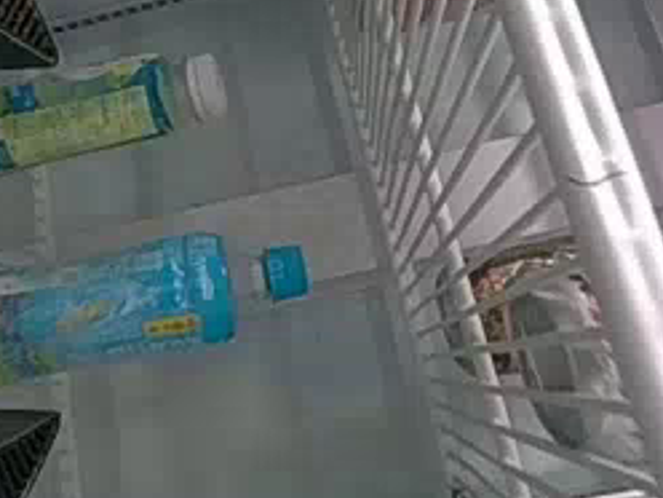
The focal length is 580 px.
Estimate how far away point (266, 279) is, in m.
0.324
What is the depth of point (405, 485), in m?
0.440
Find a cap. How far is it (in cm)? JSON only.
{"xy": [201, 68], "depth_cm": 36.4}
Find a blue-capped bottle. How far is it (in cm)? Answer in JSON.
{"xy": [17, 325], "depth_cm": 30.2}
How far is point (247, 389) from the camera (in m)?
0.471
